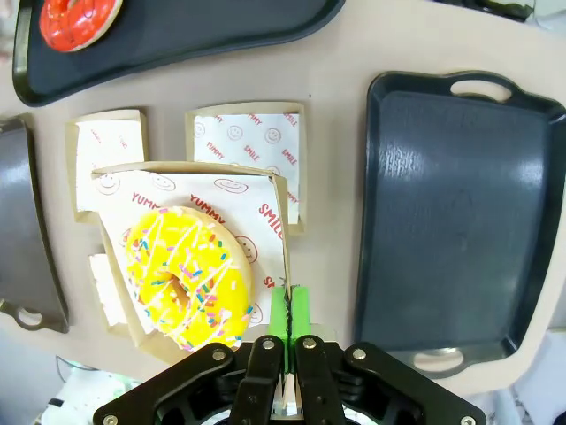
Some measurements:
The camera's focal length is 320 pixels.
From the camera's viewpoint, is point (352, 162) closer in than point (77, 237)? Answer: yes
From the camera's viewpoint, is point (406, 79) closer in than point (454, 268)? Answer: yes
From the camera's viewpoint, is point (487, 347) closer in than point (245, 92)? Answer: no
How far does point (245, 92) sit from point (363, 21), in cm? Digits only. Answer: 16
Would you say point (363, 21) sits under 20 cm away from the camera? Answer: no
Measure the straight-line distance from point (406, 79) to point (454, 268). [cm] Digits only. Answer: 25
